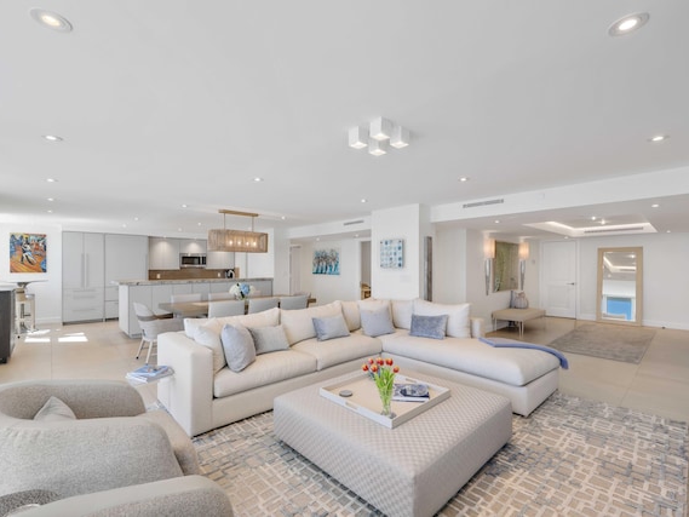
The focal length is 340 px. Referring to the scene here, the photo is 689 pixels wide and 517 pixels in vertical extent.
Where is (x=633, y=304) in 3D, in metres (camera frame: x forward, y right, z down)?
(7.97, 6.74, 1.07)

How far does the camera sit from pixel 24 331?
6.91 m

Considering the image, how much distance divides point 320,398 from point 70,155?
3.15 metres

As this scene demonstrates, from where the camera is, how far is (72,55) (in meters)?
1.64

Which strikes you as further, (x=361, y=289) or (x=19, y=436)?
(x=361, y=289)

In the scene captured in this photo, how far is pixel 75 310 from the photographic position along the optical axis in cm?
805

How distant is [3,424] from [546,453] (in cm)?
315

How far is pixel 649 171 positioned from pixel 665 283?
5.67m

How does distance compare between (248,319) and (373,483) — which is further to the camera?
(248,319)

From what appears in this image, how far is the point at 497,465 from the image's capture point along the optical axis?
7.79 feet

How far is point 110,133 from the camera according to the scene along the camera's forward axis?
2.62 meters

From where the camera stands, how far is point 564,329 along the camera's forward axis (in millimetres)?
7295

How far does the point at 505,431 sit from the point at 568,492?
492 mm

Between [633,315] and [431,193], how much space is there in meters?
6.75

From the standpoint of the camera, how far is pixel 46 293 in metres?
7.95

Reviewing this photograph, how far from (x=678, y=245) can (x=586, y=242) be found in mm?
1677

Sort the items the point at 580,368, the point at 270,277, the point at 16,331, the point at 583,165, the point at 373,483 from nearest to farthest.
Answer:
the point at 373,483 < the point at 583,165 < the point at 580,368 < the point at 16,331 < the point at 270,277

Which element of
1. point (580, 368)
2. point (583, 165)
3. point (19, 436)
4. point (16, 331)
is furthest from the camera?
point (16, 331)

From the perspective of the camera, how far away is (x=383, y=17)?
141 centimetres

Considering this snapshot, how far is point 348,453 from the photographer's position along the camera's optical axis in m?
2.04

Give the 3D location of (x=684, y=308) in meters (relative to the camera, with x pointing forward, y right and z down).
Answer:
(7.31, 7.26, 1.06)

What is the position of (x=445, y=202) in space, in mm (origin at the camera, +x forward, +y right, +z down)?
(5465, 1612, -896)

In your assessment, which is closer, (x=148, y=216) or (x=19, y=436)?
(x=19, y=436)
